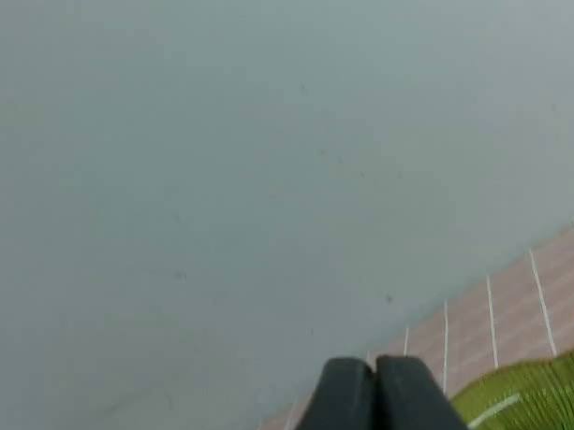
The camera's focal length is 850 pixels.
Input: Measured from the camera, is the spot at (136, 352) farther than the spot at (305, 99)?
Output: yes
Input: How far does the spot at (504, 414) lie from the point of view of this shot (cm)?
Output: around 51.2 centimeters
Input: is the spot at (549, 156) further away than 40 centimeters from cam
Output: yes
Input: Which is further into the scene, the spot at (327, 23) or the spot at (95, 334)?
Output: the spot at (95, 334)
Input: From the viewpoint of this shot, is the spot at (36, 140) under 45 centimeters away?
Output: no
